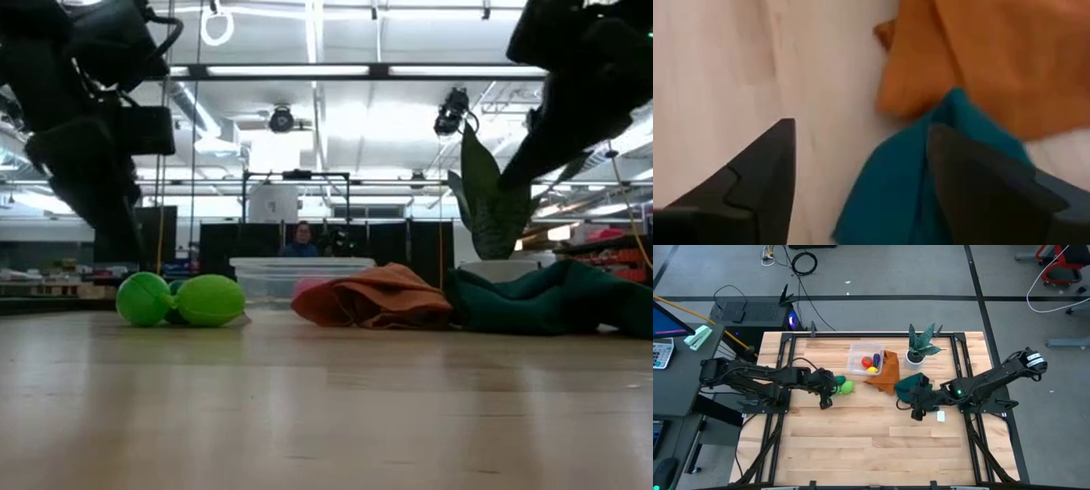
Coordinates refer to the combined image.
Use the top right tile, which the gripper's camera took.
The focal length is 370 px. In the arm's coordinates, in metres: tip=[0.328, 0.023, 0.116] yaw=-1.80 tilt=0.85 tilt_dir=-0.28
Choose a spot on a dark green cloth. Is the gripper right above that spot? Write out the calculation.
Dark green cloth: pixel (900, 197)
Going straight down, the gripper lands at: (828, 203)
Error right in the picture ~ 0.036 m
Error up in the picture ~ -0.001 m
Picture right, in the arm's axes = (cos(yaw), sin(yaw)) = (cos(-1.80), sin(-1.80)) = (-0.227, -0.974)
Picture up, in the arm's axes = (-sin(yaw), cos(yaw)) = (0.974, -0.227)
Move = error right * picture right + error up * picture up = 0.036 * (-0.227, -0.974) + (-0.001) * (0.974, -0.227) = (-0.009, -0.035) m
Goal = tip + move = (0.328, 0.023) + (-0.009, -0.035) = (0.319, -0.012) m
Length of the move = sqrt((-0.009)**2 + (-0.035)**2) = 0.036 m
Lined up (within 0.02 m)? 0.036 >= 0.02, so no
